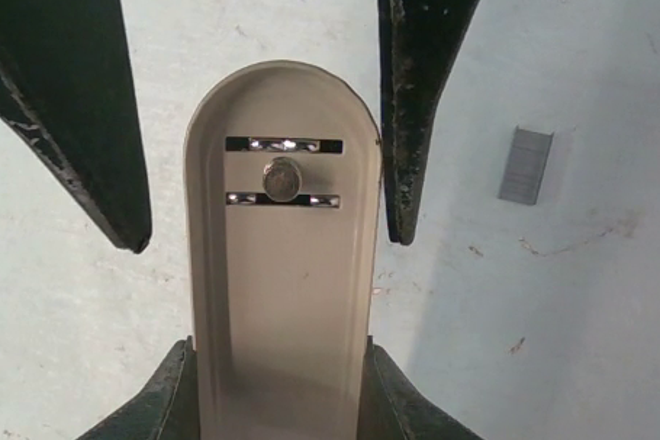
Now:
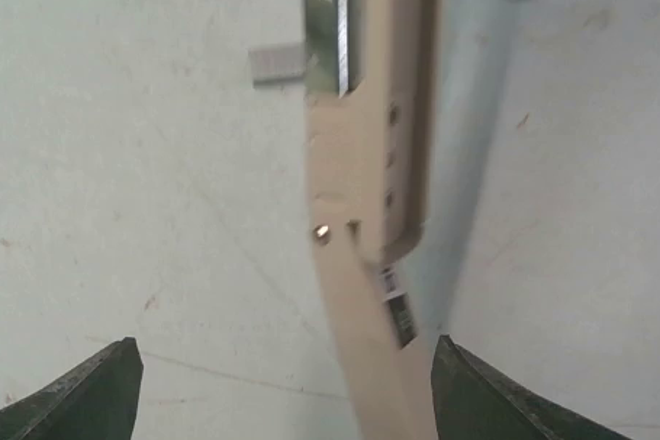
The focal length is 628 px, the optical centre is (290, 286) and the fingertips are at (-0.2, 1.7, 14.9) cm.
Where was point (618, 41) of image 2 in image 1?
[645, 252]
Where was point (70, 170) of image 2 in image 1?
[61, 371]
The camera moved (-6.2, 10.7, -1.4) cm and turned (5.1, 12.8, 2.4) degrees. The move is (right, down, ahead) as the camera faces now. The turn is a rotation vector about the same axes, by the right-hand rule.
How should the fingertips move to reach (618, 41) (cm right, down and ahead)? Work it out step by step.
Match in image 1: (645, 252)
Lens distortion: small
Corrected for the turn = (645, 252) rotated by (-5.1, -12.8, -2.4) degrees = (477, 298)
Shift in y = 298 - 41 = 257 px
Pixels from centre = 298 - 286 = 12 px
Depth = (focal length * move down - pixels from centre * move ahead) / shift = (628 * 10.7 - 12 * (-1.4)) / 257 = (6719.6 - (-16.8)) / 257 = 6736.4 / 257 = 26.2 cm
Right of the camera = (x - centre x) * depth / focal length = (618 - 290) * 26.2 / 628 = 13.7 cm
Down from the camera = (y - centre y) * depth / focal length = (41 - 286) * 26.2 / 628 = -10.2 cm
Offset = (right, down, depth) - fingertips = (13.7, -10.2, 26.2) - (-0.2, 1.7, 14.9) = (13.9, -11.9, 11.3) cm
Between the fingers? no
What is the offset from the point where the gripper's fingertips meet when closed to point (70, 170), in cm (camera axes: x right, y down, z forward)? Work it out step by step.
Match in image 1: (61, 371)
Lens distortion: small
Corrected for the turn = (61, 371) rotated by (-5.1, -12.8, -2.4) degrees = (-116, 457)
Shift in y = 457 - 170 = 287 px
Pixels from centre = 457 - 286 = 171 px
Depth = (focal length * move down - pixels from centre * move ahead) / shift = (628 * 10.7 - 171 * (-1.4)) / 287 = (6719.6 - (-239.4)) / 287 = 6959 / 287 = 24.2 cm
Right of the camera = (x - centre x) * depth / focal length = (70 - 290) * 24.2 / 628 = -8.5 cm
Down from the camera = (y - centre y) * depth / focal length = (170 - 286) * 24.2 / 628 = -4.5 cm
Offset = (right, down, depth) - fingertips = (-8.5, -4.5, 24.2) - (-0.2, 1.7, 14.9) = (-8.3, -6.2, 9.3) cm
Between the fingers? no
